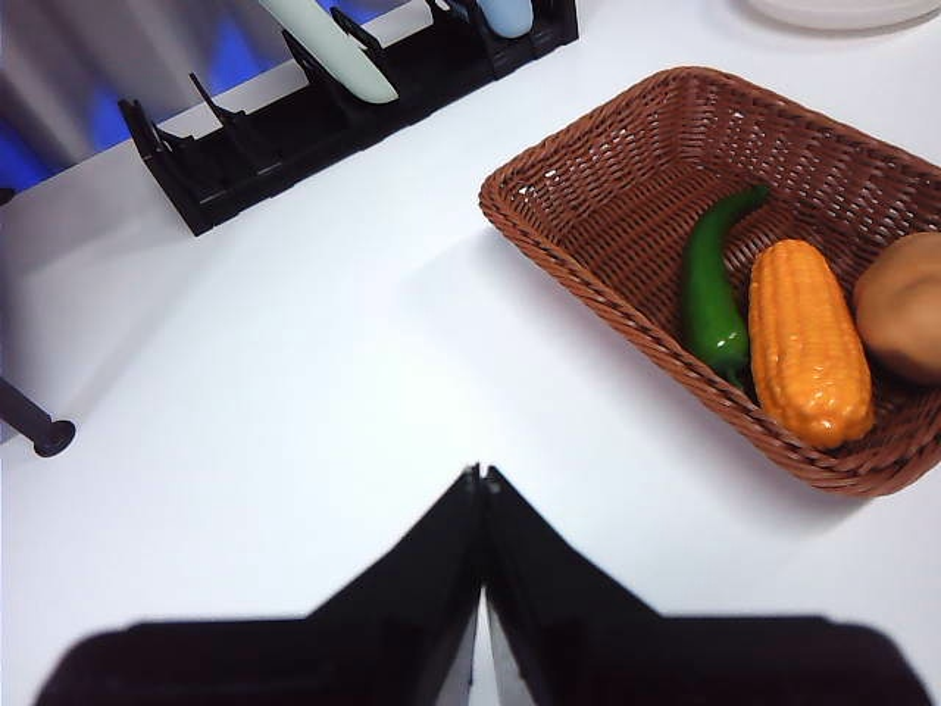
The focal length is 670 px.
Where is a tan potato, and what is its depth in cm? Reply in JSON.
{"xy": [900, 308], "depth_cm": 30.3}
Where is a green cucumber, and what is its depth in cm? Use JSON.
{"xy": [713, 281], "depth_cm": 37.5}
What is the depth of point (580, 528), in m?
0.350
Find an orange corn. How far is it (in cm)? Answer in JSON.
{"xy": [804, 343], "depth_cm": 31.2}
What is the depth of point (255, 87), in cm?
73.0
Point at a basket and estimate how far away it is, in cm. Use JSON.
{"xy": [588, 237], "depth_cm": 46.0}
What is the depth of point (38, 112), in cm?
66.6
